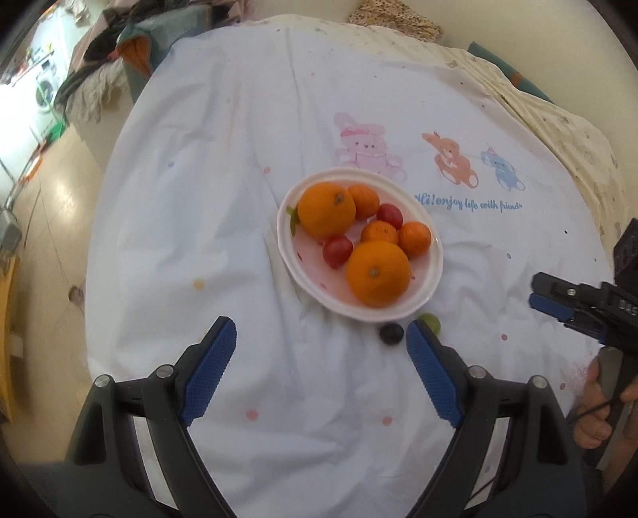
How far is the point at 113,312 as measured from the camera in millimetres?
176

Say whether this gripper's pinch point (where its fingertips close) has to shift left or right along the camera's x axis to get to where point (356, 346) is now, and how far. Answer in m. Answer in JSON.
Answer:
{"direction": "right", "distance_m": 0.036}

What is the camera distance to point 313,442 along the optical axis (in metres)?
0.169

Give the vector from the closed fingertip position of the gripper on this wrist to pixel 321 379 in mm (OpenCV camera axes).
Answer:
(2, 77, 71)

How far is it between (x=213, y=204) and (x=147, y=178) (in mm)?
110

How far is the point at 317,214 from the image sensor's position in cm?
24.2

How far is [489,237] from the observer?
319mm

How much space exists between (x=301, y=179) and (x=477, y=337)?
0.290 meters

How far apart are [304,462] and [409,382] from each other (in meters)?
0.131

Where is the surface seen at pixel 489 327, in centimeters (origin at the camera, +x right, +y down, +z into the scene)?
(22.0, 9.4, 25.5)

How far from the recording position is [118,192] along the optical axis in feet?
0.743

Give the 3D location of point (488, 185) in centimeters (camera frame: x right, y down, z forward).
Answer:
(32.2, -13.3, 37.6)

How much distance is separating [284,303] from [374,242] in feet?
0.339

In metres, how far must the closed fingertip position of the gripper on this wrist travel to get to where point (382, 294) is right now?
0.106

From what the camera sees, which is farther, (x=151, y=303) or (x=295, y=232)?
(x=295, y=232)

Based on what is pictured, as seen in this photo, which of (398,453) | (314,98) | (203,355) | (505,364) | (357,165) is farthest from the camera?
(314,98)

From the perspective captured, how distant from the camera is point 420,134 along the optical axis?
40.0 cm

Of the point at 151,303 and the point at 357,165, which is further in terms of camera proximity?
the point at 357,165

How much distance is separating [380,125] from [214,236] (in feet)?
1.137

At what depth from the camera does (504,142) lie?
484 mm

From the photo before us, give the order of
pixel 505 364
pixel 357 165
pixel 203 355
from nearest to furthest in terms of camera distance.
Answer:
1. pixel 203 355
2. pixel 505 364
3. pixel 357 165

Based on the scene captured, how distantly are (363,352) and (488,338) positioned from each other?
6.83 inches

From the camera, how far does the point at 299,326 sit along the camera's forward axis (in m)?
0.220

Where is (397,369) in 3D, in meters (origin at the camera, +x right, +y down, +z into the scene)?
(0.079, 0.116, 0.223)

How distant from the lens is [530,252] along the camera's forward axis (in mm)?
318

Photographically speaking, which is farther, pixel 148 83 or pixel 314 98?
pixel 314 98

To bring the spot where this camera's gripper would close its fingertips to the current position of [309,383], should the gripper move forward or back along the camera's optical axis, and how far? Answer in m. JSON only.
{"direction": "forward", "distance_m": 0.067}
